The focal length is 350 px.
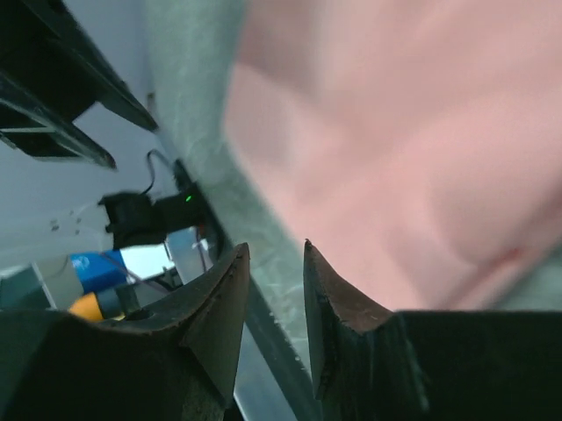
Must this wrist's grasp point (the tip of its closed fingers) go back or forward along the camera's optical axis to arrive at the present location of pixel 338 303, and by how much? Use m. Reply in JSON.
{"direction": "back", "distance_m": 0.065}

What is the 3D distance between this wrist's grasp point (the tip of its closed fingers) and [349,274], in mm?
82

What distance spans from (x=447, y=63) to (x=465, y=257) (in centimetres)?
8.3

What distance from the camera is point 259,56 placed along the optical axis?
0.786 ft

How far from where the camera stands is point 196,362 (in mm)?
72

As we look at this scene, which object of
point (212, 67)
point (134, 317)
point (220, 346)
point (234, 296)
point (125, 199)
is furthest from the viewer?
point (125, 199)

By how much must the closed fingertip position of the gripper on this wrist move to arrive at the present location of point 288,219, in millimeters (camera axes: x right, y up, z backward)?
(6, 10, -106)

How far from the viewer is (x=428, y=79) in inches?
5.81

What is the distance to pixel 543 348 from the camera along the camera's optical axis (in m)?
0.031

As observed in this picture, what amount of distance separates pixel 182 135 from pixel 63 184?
0.364m

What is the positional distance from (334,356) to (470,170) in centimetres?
11.3

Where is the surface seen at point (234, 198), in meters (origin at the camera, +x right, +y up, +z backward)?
(-0.069, 0.013, -0.441)

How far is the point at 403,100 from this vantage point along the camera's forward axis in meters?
0.160

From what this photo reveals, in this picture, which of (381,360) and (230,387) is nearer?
(381,360)

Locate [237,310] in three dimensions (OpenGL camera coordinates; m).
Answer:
(-0.018, -0.037, -0.123)

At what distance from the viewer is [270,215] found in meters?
0.359

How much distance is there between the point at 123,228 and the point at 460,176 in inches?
19.00

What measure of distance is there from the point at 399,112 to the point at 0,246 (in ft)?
1.646

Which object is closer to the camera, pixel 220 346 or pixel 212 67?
pixel 220 346

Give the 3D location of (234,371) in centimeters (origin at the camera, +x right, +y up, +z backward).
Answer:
(-1.9, -5.7, -12.0)

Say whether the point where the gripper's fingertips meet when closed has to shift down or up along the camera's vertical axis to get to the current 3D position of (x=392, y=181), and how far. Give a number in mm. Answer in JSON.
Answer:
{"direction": "up", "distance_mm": 32}

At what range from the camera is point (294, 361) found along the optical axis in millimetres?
423

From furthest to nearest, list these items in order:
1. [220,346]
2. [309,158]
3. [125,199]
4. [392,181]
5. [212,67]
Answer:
[125,199] > [212,67] > [309,158] > [392,181] > [220,346]

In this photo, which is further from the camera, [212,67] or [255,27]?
[212,67]

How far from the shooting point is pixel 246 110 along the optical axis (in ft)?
0.880

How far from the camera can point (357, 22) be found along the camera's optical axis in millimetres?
165

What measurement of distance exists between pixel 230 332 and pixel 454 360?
90 millimetres
